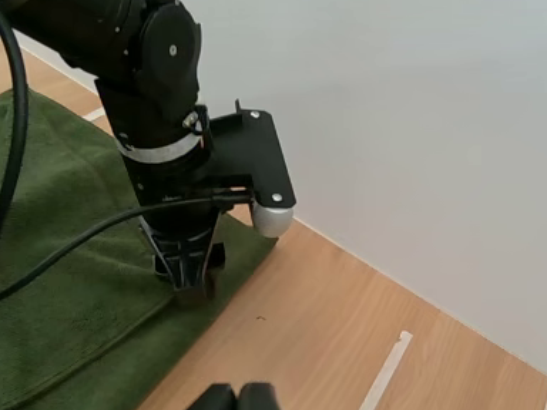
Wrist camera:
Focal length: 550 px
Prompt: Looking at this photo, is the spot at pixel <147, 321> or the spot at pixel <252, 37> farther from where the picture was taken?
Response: spot at pixel <252, 37>

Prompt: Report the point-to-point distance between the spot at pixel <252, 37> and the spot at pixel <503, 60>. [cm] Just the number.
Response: 24.0

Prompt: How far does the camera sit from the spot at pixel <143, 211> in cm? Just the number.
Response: 41.1

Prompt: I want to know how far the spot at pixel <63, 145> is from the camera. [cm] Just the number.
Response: 62.6

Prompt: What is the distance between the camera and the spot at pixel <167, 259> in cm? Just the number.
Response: 42.6

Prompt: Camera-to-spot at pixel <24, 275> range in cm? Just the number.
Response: 48.4

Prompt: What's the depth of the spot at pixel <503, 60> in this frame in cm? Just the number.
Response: 44.6

